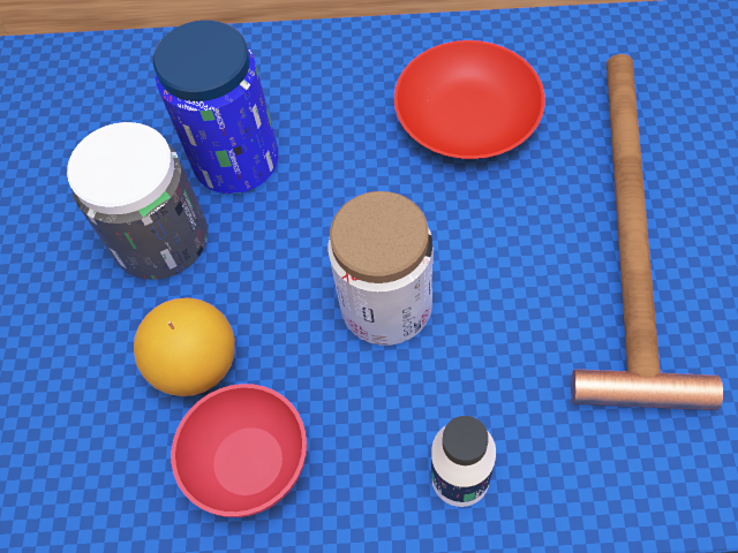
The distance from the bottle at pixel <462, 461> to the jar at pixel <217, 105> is 329 mm.
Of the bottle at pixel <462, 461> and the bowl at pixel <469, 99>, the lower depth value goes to the bottle.
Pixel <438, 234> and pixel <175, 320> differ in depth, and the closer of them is pixel <175, 320>.
